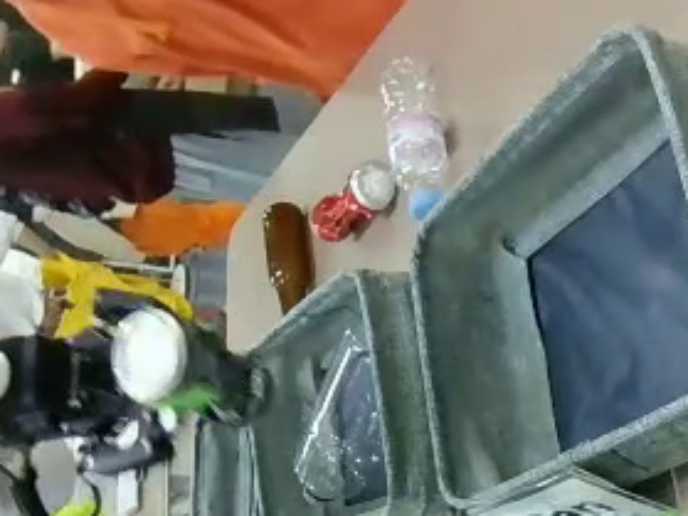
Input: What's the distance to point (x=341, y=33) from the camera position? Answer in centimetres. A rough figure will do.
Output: It's 106 centimeters away.
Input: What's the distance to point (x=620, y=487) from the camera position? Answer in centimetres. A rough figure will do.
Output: It's 51 centimeters away.
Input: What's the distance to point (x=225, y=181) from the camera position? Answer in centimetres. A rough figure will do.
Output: It's 254 centimeters away.
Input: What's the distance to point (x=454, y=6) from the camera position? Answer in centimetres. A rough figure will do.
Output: It's 85 centimeters away.
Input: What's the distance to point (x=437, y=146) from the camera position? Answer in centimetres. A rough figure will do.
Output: It's 82 centimeters away.
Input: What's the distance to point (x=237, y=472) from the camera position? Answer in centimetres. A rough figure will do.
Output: It's 128 centimeters away.
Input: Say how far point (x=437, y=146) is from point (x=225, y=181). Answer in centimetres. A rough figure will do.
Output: Looks like 178 centimeters.
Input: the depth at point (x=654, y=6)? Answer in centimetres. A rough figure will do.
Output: Somewhere near 57 centimeters.
